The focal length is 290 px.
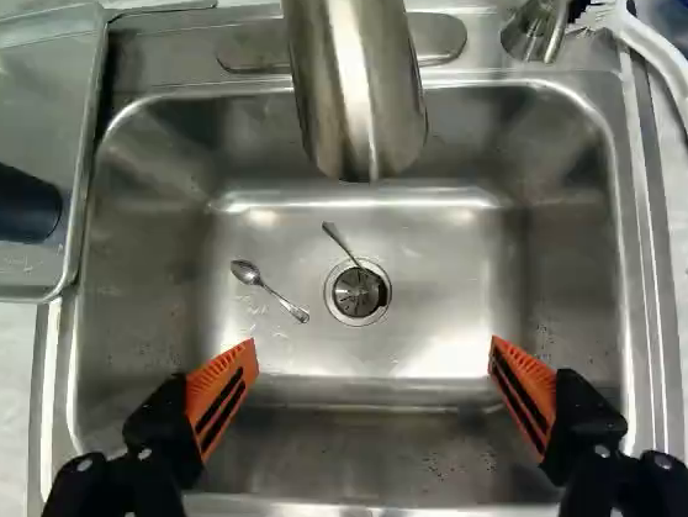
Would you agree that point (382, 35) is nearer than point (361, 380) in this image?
Yes

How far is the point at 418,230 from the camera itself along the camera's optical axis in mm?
500

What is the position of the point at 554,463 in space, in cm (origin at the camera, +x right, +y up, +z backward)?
(8.4, -8.2, -10.5)

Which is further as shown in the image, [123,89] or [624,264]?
[123,89]

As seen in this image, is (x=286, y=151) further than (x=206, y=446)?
Yes

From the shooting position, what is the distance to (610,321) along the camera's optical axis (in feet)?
0.849

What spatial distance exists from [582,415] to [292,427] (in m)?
0.398

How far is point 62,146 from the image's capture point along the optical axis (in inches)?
13.69

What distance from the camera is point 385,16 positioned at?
101 mm

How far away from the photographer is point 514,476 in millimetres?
275

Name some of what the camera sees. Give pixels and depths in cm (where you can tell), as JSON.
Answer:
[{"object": "tray", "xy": [33, 106]}, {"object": "drain", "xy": [358, 294], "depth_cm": 50.5}]

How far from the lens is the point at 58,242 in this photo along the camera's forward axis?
32.8 cm

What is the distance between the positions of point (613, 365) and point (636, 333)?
0.123 feet

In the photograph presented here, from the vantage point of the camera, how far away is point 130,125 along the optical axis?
0.359 metres

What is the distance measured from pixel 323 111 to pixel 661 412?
0.367 m

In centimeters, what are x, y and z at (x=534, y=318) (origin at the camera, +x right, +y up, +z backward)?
(27.1, -8.7, -39.4)

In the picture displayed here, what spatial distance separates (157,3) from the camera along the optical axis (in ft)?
1.194
